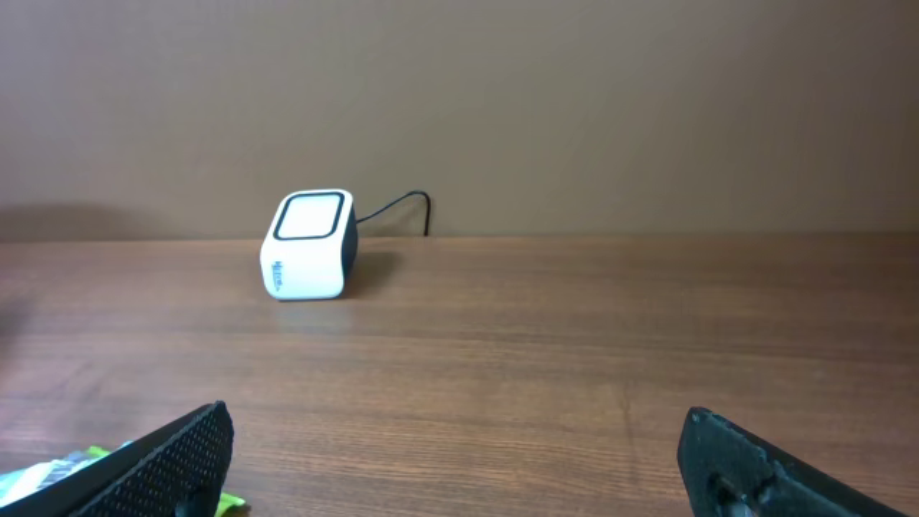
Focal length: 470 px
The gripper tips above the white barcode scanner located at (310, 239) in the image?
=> no
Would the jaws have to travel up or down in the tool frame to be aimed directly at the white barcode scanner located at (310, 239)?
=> down
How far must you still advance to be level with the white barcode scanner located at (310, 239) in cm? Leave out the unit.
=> 39
